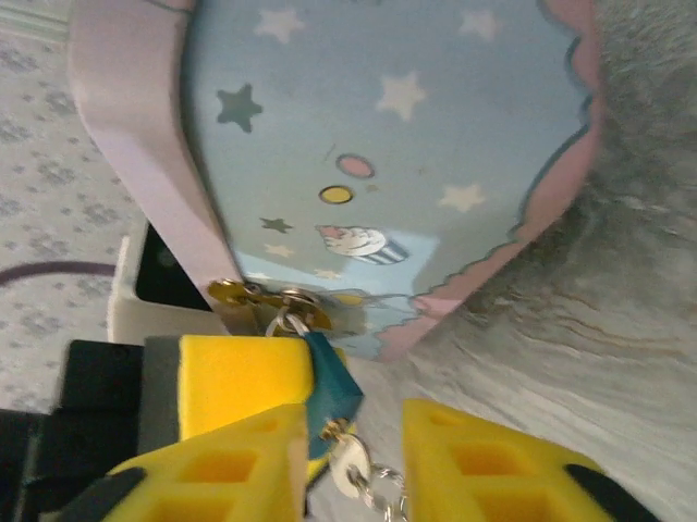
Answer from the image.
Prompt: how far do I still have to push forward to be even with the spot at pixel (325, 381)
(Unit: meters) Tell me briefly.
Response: The spot at pixel (325, 381): 0.016 m.

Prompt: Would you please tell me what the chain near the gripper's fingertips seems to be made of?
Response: Silvery metal

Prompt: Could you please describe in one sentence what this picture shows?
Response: Yellow gripper fingers are close to a pastel pink and blue case printed with stars and a cupcake, with a metal clasp, a teal item and a silvery chain nearby, on a grey marbled surface.

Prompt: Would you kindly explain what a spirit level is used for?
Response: It is used to check whether a surface is perfectly horizontal or vertical.

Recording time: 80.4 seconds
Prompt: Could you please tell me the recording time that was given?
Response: 80.4 seconds

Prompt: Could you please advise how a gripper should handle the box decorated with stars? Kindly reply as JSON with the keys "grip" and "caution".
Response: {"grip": "Hold it gently by its sturdy outer edges", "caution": "Avoid squeezing hard or scratching the printed surface, and keep clear of the metal clasp"}

